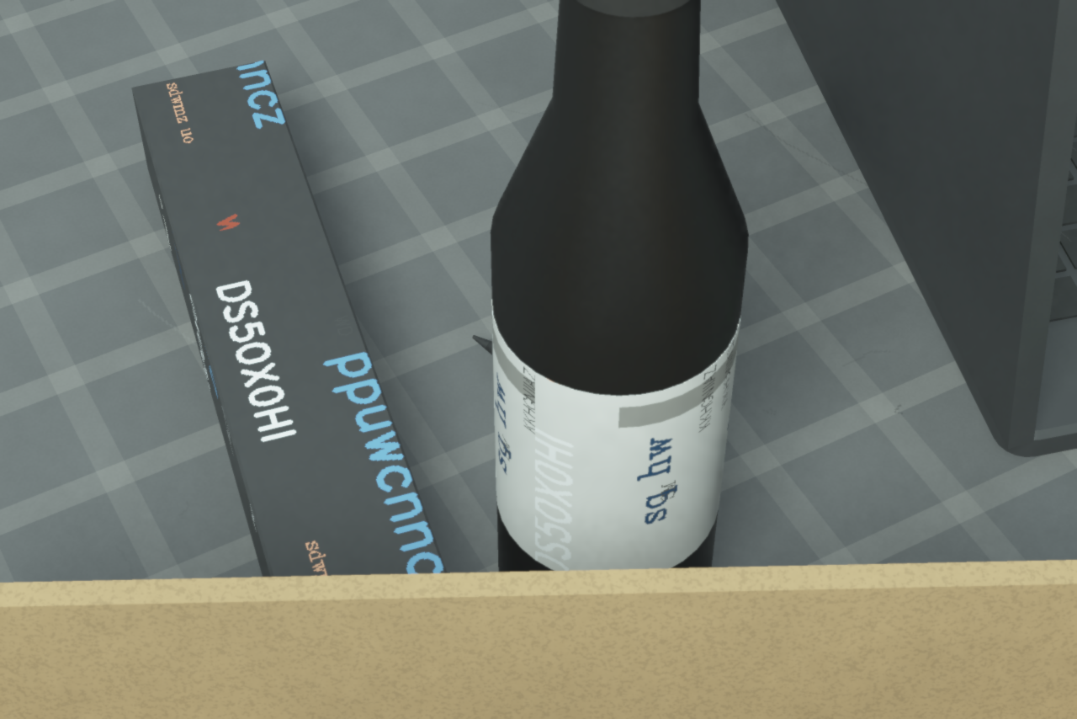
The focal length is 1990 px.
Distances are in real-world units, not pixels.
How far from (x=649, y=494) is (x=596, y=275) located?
7.6cm

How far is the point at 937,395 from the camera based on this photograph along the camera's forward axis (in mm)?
611

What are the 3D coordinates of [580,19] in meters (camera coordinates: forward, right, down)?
(0.403, 0.009, -0.069)

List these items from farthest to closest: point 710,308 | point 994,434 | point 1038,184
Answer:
point 994,434, point 1038,184, point 710,308

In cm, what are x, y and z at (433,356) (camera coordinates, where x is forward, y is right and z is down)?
(62.1, -3.3, -0.1)

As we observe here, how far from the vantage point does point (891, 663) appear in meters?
0.442

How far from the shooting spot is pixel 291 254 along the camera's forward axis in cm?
59.8

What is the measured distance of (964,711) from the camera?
0.458 metres

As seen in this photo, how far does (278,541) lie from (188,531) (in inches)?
2.30

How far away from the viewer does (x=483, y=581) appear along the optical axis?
421 mm

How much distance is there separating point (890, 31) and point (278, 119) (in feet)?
0.637

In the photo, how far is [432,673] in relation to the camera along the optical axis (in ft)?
1.444

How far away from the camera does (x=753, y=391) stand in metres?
0.612

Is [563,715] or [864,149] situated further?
[864,149]

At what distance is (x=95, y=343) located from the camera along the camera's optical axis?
2.050ft

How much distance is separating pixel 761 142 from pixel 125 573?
0.868 ft

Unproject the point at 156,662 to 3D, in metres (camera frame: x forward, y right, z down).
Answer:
(0.434, -0.083, 0.066)

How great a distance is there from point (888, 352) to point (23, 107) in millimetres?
311

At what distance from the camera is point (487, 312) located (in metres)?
0.634

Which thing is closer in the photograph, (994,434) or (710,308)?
(710,308)

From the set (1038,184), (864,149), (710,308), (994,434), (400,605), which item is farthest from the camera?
(864,149)

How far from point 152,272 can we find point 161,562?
0.116 metres
